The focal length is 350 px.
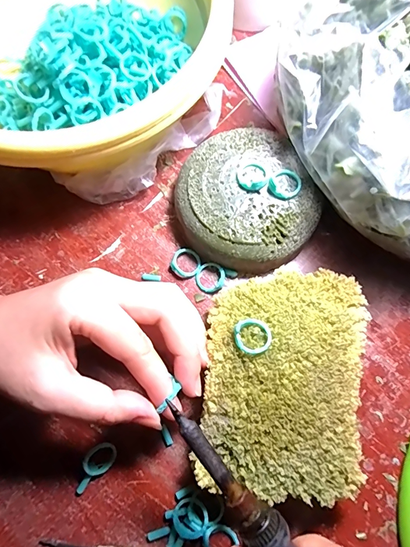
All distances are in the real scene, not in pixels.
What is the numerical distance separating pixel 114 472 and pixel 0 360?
0.361 feet

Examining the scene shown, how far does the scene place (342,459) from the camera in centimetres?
19.6

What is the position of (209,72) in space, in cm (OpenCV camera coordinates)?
(0.3, -12.9, 22.5)

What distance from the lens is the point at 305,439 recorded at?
19.6 cm

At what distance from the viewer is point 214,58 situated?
0.226m

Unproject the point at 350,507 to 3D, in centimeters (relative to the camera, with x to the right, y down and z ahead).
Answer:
(9.2, 14.7, 22.1)

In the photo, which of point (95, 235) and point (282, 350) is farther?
point (95, 235)

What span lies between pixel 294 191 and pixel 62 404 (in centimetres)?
19.2

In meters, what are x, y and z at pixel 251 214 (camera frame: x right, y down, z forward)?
(0.032, -0.040, 0.240)

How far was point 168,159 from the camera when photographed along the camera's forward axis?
0.292 meters

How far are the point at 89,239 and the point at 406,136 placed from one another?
21.9 cm

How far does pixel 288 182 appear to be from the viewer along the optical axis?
24.5 cm

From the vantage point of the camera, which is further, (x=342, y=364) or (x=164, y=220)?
(x=164, y=220)

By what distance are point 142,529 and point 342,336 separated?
0.173 meters

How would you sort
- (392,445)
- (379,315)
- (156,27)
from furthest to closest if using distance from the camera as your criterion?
(156,27) → (379,315) → (392,445)

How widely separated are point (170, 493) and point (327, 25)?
0.304 m

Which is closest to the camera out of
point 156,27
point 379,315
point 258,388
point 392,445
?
point 258,388

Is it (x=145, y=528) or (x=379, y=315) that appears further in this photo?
(x=379, y=315)

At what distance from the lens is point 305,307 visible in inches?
8.84

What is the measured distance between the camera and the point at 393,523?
0.218m

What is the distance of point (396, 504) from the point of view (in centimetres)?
22.0

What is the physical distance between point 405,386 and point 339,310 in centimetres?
7.7

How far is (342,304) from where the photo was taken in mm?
225
